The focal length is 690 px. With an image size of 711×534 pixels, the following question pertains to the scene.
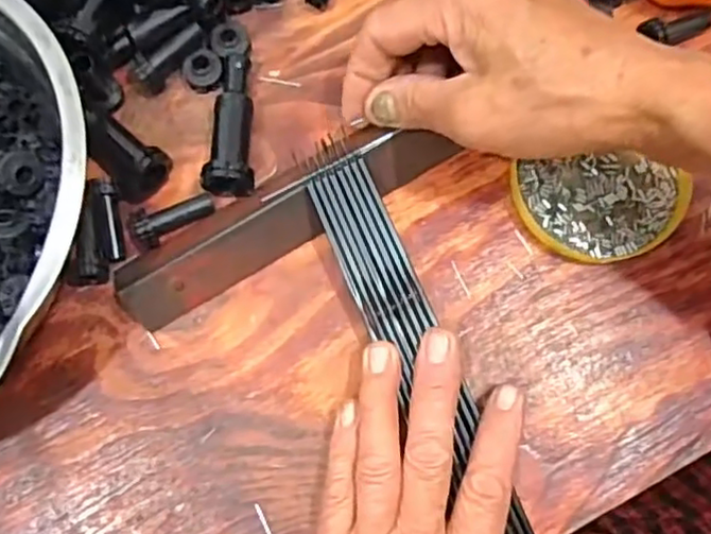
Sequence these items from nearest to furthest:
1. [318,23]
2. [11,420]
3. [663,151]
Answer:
1. [663,151]
2. [11,420]
3. [318,23]

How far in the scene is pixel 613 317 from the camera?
329 mm

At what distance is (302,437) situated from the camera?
312 mm

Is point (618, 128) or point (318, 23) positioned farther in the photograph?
point (318, 23)

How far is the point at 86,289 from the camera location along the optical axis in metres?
0.323

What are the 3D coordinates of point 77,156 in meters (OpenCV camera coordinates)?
(-0.107, -0.042, 0.271)

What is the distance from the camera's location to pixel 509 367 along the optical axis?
32.0cm

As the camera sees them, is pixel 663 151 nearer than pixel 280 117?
Yes

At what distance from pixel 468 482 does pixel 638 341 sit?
11.0 cm

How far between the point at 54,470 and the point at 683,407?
292mm

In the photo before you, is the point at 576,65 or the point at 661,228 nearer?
the point at 576,65

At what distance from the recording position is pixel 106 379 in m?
0.320

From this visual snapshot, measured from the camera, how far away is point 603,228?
0.331m

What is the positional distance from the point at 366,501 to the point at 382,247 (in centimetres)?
11.1

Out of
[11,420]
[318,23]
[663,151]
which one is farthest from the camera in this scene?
[318,23]

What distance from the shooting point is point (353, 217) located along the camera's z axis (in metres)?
0.315

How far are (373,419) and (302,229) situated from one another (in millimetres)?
96

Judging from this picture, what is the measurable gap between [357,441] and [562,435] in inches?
3.87

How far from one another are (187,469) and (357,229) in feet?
0.441

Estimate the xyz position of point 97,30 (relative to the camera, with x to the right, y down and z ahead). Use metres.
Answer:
(-0.121, -0.110, 0.331)

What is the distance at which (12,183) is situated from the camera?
0.974 ft

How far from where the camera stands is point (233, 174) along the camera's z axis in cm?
31.6

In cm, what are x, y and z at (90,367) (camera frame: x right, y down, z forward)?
(-12.3, 4.7, 32.0)
